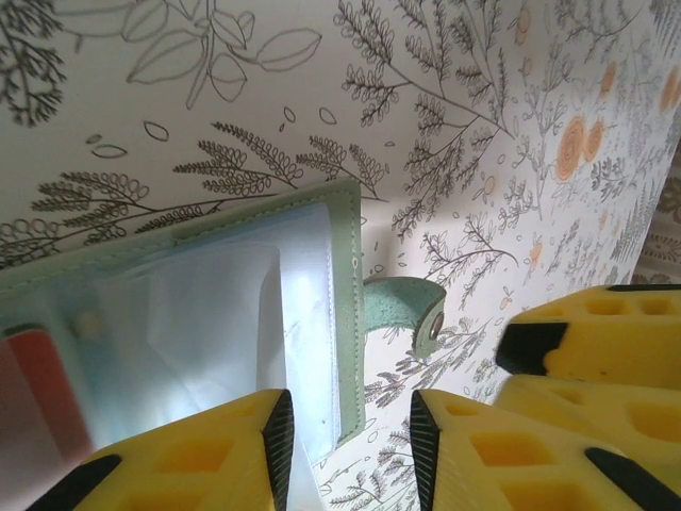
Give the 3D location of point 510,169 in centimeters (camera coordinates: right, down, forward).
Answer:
(8.2, -4.3, 20.5)

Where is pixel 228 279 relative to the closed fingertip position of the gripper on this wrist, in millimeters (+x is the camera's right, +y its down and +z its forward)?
(-31, -29, 10)

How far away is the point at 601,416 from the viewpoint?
0.077 meters

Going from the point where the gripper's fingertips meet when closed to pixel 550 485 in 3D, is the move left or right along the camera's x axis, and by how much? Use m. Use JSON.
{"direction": "right", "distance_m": 0.027}

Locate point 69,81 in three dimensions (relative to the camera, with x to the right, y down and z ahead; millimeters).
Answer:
(-50, -32, 74)

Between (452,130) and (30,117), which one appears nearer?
(30,117)

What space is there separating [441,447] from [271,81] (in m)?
0.088

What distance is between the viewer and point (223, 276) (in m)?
0.103

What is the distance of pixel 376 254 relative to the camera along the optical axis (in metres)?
0.151

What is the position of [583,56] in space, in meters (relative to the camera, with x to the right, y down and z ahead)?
(0.132, -0.109, 0.225)

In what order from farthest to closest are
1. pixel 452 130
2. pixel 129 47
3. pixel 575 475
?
pixel 452 130 → pixel 129 47 → pixel 575 475

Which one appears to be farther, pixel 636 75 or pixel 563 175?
pixel 636 75

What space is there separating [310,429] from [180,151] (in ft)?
0.337

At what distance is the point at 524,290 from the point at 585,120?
0.112 meters

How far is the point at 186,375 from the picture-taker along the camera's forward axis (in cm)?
10.1

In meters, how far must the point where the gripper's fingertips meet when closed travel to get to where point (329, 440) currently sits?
0.070

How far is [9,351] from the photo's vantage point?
7.5cm

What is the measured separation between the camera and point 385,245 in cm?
15.4

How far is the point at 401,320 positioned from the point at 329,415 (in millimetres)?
43

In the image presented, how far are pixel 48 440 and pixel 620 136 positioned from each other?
383 millimetres

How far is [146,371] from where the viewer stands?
0.306 feet

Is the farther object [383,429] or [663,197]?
[663,197]

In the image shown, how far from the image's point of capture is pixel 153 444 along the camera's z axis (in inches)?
2.62

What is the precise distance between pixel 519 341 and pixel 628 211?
0.383 meters

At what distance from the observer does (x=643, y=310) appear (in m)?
0.114

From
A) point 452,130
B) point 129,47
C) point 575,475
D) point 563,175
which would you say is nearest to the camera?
point 575,475

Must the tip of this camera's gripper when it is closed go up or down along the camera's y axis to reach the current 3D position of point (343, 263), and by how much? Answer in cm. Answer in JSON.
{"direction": "up", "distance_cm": 3.2}
